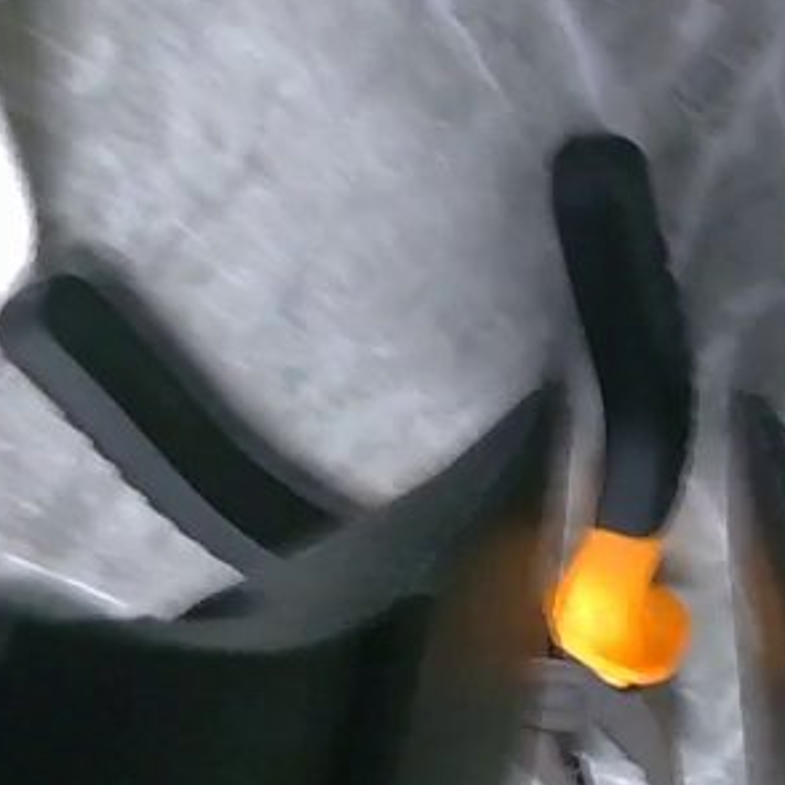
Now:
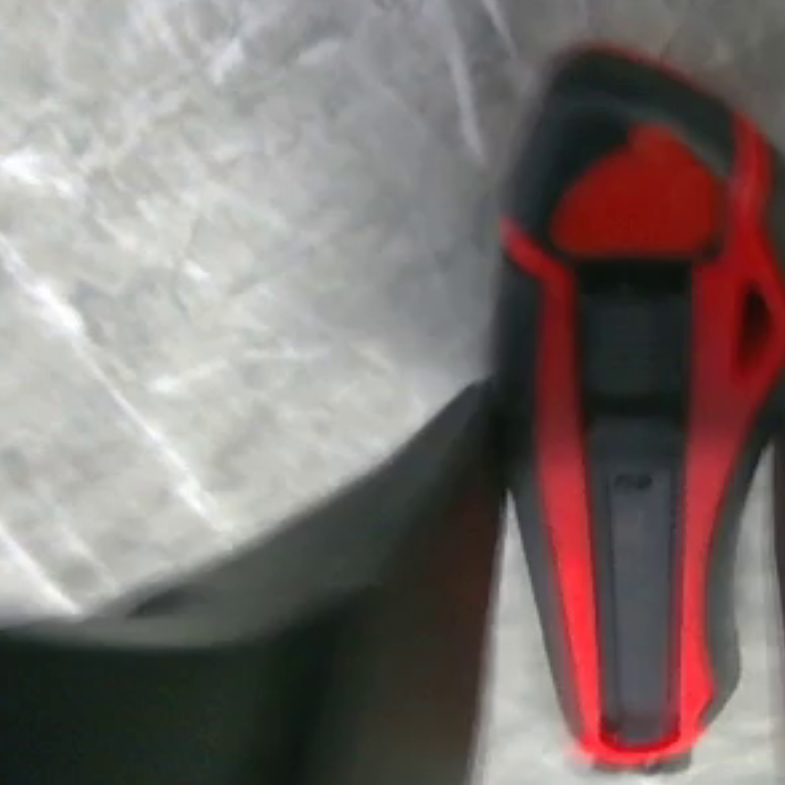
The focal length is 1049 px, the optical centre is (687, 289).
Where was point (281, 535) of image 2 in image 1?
on the gripper
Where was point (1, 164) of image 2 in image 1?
out of view
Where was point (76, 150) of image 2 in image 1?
out of view
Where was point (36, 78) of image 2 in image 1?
out of view
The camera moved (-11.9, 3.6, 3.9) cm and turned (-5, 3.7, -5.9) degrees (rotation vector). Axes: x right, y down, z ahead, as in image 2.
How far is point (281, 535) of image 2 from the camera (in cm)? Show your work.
Same point in image 1: it moves with the camera, so can't triangulate
Depth by eye ≈ 9.1 cm
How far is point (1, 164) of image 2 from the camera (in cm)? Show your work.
Same point in image 1: out of view, so can't triangulate
Depth by eye ≈ 12.7 cm
